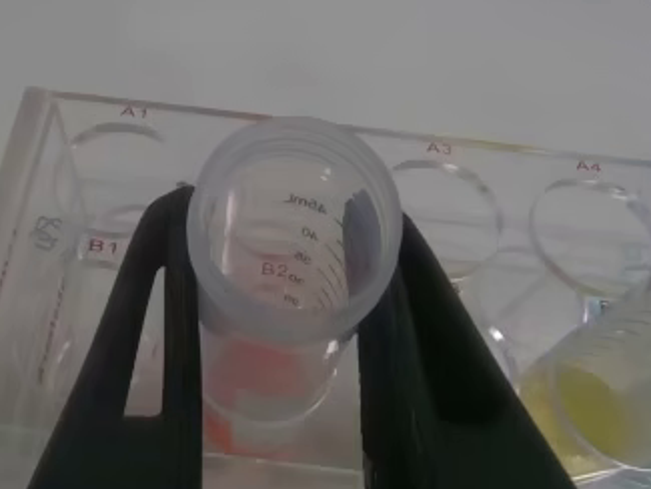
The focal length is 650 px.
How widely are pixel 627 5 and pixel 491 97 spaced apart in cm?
9.1

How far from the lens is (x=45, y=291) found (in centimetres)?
19.6

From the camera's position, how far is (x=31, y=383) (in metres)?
0.182

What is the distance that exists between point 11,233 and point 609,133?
8.92 inches

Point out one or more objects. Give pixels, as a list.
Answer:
- transparent plastic rack [17, 325]

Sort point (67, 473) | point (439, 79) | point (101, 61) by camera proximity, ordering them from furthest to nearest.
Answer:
point (439, 79) → point (101, 61) → point (67, 473)

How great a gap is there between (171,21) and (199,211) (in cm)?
18.5

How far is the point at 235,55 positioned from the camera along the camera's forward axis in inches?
10.07

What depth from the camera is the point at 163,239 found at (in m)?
0.109

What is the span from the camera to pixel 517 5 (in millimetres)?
299

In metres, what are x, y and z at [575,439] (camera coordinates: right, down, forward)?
(0.054, 0.043, 0.153)

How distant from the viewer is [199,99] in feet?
0.795

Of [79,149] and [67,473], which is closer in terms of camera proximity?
[67,473]

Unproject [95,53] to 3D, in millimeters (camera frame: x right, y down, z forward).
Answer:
(-90, -75, 243)

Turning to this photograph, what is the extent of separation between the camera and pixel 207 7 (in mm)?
265

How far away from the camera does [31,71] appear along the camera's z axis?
0.768 ft

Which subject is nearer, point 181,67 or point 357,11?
point 181,67

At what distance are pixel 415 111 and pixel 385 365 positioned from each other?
0.594 feet
